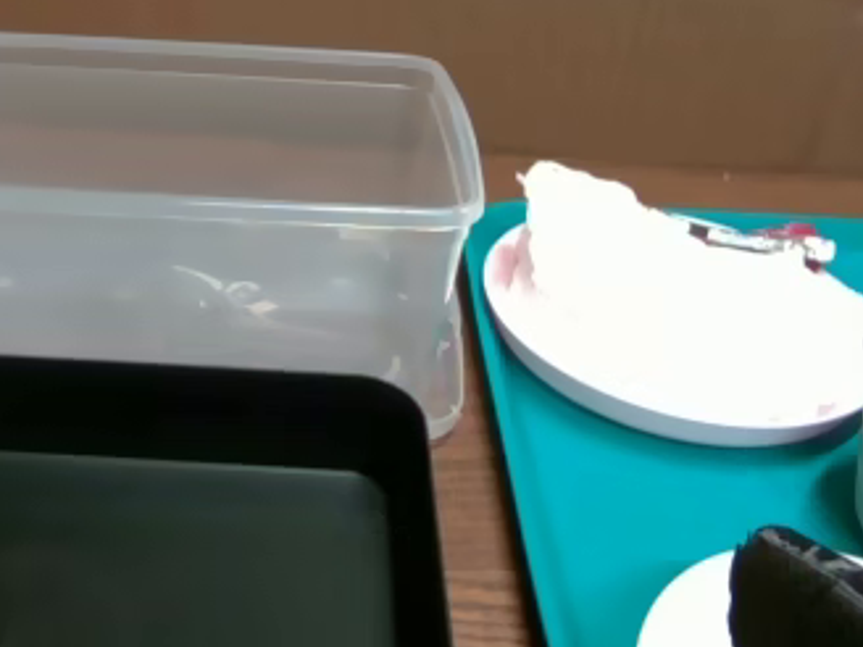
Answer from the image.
> For the next grasp on the black tray at (172, 519), shift left or shift right?
left
> From the camera, how far is the black tray at (172, 519) in cm? Digits only.
30.8
